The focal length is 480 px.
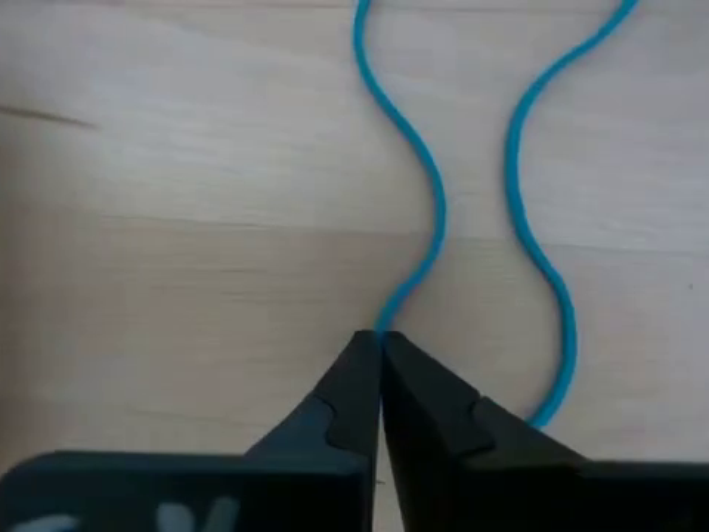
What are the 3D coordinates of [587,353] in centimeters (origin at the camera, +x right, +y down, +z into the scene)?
(4.8, 1.8, 10.2)

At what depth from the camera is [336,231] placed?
0.101 metres

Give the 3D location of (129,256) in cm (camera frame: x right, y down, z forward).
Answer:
(-5.0, -0.2, 10.3)

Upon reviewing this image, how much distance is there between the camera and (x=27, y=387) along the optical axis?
106mm

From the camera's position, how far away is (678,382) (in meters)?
0.102

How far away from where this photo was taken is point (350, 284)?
0.102 m

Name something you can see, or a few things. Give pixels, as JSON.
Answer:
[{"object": "blue rubber band", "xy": [435, 192]}]

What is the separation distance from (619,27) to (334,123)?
57 mm

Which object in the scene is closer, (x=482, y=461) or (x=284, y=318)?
(x=482, y=461)

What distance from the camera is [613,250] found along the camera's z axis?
99mm

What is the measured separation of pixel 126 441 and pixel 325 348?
0.052 metres

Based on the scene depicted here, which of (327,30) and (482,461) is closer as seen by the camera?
(482,461)

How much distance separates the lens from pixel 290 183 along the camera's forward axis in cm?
10.0

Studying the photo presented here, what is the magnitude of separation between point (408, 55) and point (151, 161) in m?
0.058

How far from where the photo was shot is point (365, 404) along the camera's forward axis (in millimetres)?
71

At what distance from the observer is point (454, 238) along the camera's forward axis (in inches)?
3.94

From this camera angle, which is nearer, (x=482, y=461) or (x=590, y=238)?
(x=482, y=461)

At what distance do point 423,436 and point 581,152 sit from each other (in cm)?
6.4
